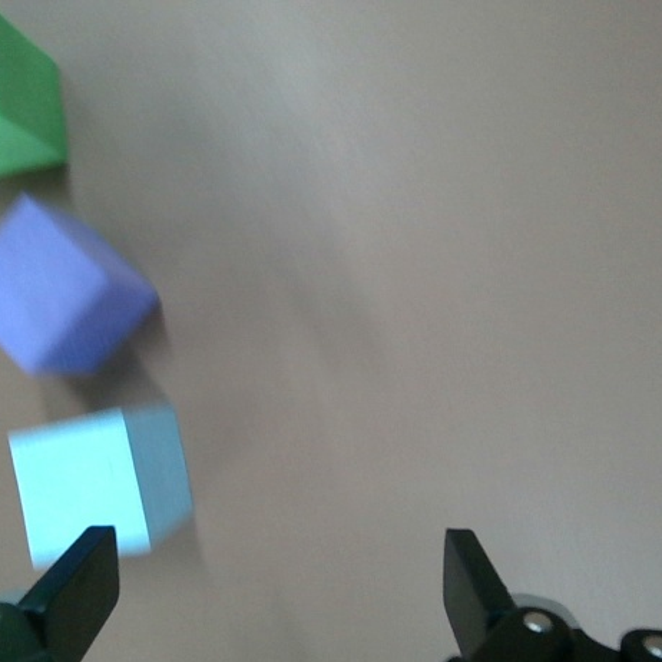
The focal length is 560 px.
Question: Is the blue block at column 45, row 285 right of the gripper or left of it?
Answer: Left

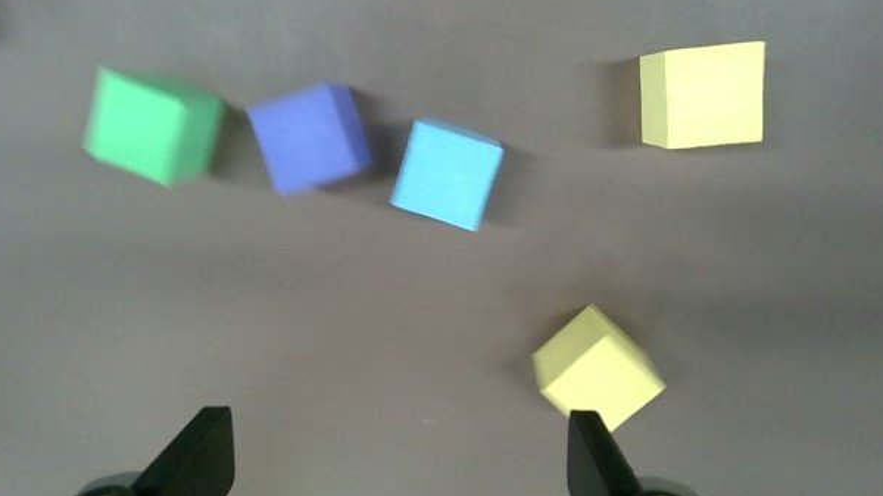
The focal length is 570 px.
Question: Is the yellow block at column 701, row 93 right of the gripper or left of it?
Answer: Right

